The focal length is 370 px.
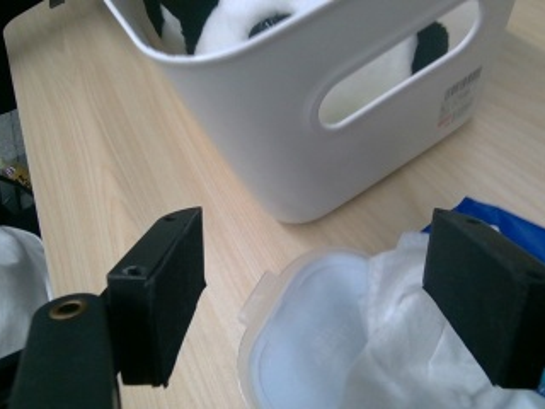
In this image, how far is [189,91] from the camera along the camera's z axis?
133mm

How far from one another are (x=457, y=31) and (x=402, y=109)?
5.8 cm

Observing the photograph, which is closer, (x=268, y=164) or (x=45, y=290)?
(x=268, y=164)

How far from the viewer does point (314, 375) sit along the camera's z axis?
0.535 feet

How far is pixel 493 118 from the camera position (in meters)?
0.245

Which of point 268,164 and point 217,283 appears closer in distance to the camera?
point 268,164

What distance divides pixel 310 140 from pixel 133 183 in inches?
7.63

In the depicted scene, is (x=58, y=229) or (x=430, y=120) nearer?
(x=430, y=120)

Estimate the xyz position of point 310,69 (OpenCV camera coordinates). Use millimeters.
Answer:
(14, -49, 132)

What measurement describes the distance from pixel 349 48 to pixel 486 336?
4.08 inches

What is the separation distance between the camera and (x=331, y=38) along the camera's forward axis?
12.6 centimetres

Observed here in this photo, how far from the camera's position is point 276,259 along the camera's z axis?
9.42 inches

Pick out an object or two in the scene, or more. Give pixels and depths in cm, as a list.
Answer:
- tissue (430,339): 14.5 cm

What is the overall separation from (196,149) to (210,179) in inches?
1.42

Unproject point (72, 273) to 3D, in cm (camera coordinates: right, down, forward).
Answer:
(-15.0, 5.2, 28.0)

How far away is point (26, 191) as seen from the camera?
121.8cm

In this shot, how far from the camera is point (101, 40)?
43.0 centimetres

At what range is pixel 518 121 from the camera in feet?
0.781
